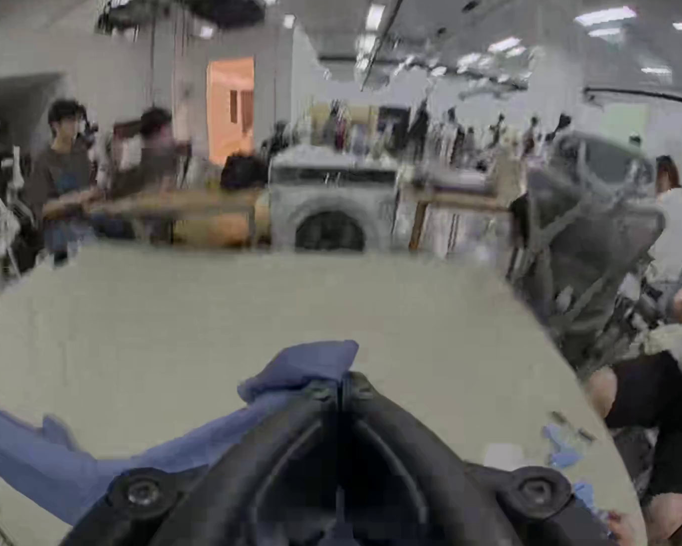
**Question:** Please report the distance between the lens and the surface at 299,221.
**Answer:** It's about 1.333 m away.

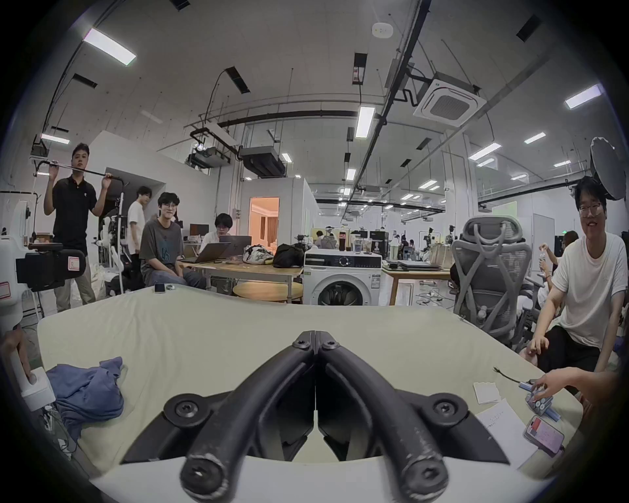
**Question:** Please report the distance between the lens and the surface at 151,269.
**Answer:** It's about 1.248 m away.

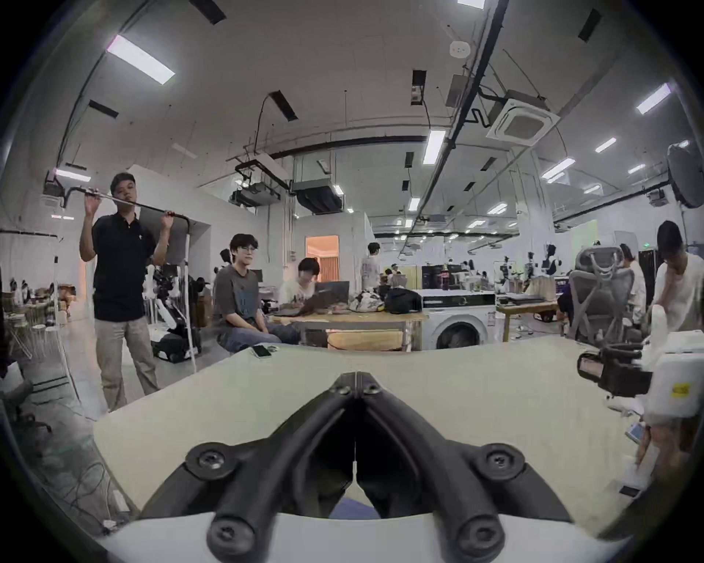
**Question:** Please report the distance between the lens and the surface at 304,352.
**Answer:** It's about 1.105 m away.

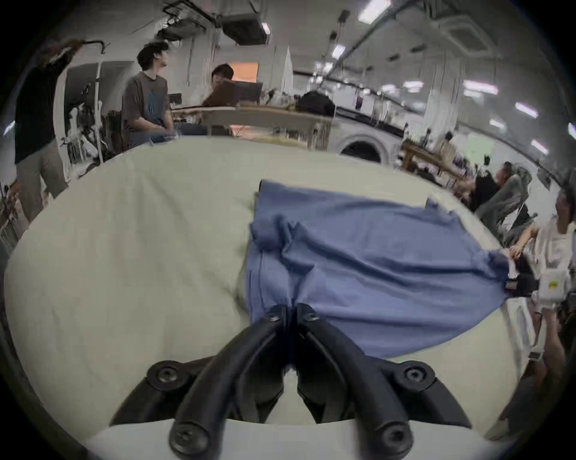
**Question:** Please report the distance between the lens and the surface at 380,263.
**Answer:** It's about 0.202 m away.

